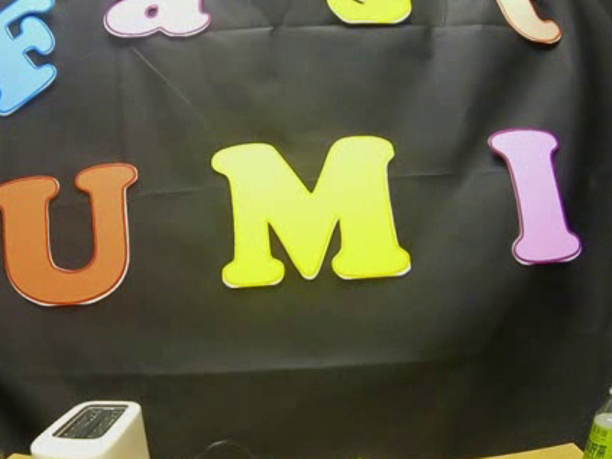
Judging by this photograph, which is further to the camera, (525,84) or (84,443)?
(525,84)

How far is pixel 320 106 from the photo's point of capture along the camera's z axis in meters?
0.896

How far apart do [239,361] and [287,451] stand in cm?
22.5

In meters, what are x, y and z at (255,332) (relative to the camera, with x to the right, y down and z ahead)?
(-0.090, 0.214, 0.827)

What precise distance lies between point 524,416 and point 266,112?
872 millimetres

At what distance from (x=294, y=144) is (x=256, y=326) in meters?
0.399

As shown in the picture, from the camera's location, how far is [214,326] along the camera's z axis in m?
0.822

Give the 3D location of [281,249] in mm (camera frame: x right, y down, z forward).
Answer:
(-45, 42, 857)

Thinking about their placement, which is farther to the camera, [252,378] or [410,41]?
[410,41]

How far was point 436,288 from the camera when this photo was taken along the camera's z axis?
0.858 m

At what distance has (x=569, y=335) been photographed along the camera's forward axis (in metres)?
0.855

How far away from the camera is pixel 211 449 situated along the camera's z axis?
77.1 centimetres

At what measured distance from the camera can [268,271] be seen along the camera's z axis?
0.849 meters

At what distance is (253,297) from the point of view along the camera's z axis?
0.836m

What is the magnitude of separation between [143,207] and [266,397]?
1.546 feet

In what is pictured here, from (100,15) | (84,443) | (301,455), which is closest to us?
(84,443)

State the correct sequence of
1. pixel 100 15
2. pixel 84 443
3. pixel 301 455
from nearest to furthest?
pixel 84 443 → pixel 301 455 → pixel 100 15

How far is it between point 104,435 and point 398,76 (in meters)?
0.926

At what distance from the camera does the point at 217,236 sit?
33.33 inches

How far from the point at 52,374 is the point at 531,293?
0.994 meters

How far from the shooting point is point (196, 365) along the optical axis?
80.6 cm

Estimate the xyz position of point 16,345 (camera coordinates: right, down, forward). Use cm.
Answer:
(-58.2, 25.5, 77.3)

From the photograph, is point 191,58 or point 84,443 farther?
point 191,58
